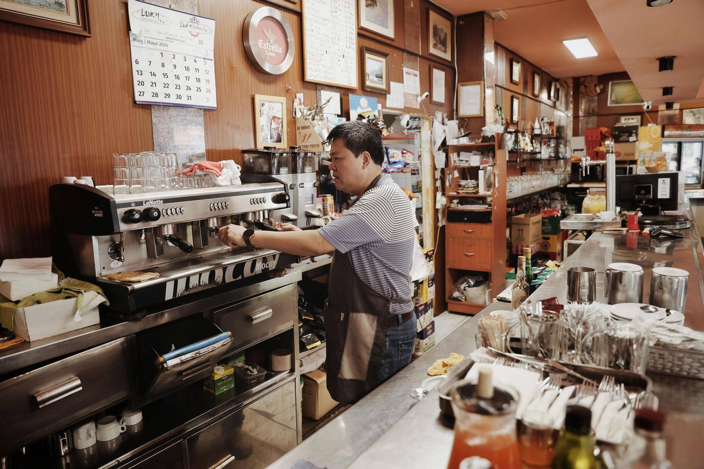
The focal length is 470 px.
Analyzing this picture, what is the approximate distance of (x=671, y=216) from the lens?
3889mm

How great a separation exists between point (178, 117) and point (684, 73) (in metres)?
4.56

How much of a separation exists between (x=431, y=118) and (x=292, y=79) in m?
2.13

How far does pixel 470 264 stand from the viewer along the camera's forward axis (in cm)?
525

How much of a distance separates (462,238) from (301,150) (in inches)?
117

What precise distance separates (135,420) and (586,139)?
9788 millimetres

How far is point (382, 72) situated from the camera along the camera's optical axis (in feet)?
13.4

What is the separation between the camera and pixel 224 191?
2.09 meters

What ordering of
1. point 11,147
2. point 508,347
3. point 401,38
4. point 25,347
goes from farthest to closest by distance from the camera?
point 401,38 → point 11,147 → point 25,347 → point 508,347

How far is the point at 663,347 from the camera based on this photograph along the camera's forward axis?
1.08m

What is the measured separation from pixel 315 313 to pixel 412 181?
2.31 m

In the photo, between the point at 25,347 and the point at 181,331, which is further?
the point at 181,331

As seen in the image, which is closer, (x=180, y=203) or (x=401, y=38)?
(x=180, y=203)

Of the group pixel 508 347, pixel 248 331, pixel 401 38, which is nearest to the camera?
pixel 508 347

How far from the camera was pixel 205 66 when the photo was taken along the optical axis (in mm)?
2568

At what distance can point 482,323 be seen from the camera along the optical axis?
117 centimetres

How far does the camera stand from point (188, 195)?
6.37 ft

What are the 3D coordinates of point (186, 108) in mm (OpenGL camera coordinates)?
(-891, 678, -2506)

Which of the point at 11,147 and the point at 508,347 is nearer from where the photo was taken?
the point at 508,347

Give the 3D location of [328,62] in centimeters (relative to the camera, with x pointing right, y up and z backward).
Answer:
(-17, 128, -347)

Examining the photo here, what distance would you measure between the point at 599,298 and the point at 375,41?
3.05 m

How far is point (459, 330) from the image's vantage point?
1879 millimetres

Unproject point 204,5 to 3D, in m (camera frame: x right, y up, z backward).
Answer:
(-0.81, 1.26, -2.57)
